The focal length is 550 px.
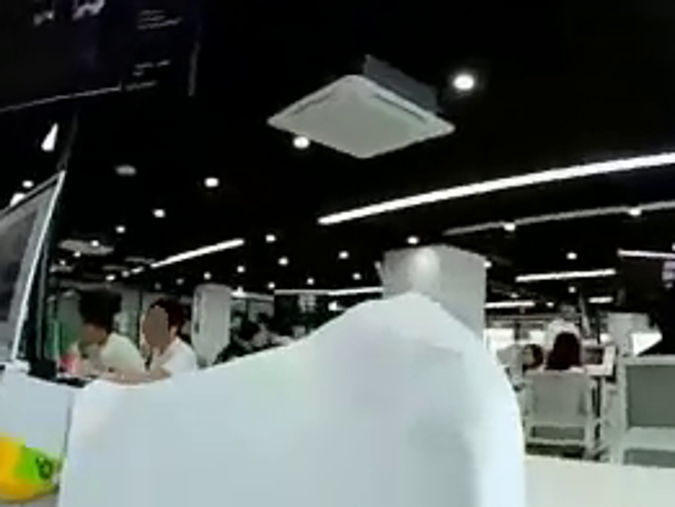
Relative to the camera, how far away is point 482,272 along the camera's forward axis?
5783 mm

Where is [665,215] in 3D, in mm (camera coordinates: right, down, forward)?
(3448, -473, 5039)

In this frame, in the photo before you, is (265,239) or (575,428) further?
(265,239)

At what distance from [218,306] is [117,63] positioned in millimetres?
5504

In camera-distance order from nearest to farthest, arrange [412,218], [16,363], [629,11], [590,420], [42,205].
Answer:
[16,363], [42,205], [629,11], [590,420], [412,218]

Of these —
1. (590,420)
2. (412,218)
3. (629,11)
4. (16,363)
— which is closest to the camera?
(16,363)

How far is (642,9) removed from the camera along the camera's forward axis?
262.7 cm

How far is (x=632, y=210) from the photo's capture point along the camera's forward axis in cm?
500.0

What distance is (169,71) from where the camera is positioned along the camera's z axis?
0.72m

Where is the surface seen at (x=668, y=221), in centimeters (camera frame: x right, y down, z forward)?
(350.1, -42.0, 506.3)

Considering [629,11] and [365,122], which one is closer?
[629,11]

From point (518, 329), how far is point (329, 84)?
12.111 ft

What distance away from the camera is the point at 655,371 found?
5.962 feet

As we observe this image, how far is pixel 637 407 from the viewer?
183.9 centimetres

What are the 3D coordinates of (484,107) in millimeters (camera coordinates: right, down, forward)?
(1085, -1143, 3983)

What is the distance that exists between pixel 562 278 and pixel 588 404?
2457 millimetres

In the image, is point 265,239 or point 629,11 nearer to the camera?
point 629,11

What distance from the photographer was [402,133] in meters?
3.68

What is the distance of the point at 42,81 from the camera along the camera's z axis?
75.0 cm

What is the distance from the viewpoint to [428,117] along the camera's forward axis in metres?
3.43

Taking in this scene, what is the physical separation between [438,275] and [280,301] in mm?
1680

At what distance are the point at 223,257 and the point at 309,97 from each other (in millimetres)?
3146

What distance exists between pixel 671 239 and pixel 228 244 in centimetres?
490.3
